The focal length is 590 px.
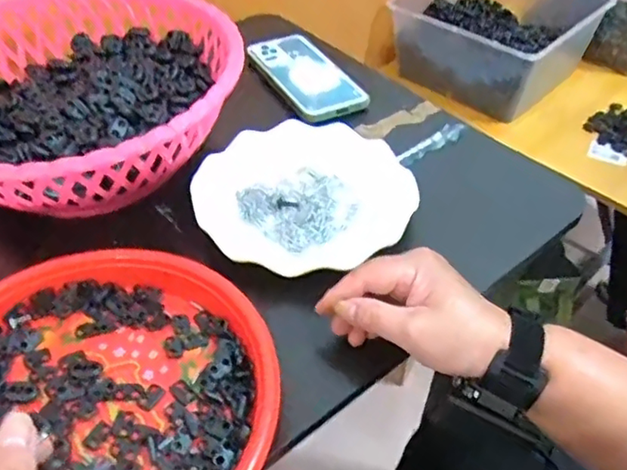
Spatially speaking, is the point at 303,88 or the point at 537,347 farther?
the point at 303,88

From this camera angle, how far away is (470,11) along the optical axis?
3.717 feet

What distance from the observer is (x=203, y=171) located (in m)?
0.522

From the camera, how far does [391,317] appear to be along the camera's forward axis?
38.7 cm

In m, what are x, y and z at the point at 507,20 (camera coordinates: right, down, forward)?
(0.368, -0.409, 1.129)

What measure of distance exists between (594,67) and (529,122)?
247mm

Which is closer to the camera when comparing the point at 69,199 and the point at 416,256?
the point at 416,256

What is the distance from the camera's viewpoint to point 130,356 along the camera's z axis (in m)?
0.418

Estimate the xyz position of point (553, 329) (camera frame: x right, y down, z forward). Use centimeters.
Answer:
(15.7, 6.2, 39.0)

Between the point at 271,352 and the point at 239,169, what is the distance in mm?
199

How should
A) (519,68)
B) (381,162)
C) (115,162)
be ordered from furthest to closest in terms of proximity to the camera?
(519,68)
(381,162)
(115,162)

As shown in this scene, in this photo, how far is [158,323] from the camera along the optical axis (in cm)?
44.1

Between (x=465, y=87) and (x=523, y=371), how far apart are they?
740 millimetres

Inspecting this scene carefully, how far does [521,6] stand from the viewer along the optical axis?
1156mm

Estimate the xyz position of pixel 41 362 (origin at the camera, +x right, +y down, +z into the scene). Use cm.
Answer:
(-19.0, 8.9, 41.4)

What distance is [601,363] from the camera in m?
0.375

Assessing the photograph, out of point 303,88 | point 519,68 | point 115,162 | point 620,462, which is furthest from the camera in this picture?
point 519,68

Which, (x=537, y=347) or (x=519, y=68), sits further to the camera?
(x=519, y=68)

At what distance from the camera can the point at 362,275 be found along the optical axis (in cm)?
40.2

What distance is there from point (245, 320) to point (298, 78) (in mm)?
326

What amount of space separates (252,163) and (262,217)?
63mm

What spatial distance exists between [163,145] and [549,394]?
1.060ft

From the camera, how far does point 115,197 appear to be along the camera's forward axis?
0.474 metres
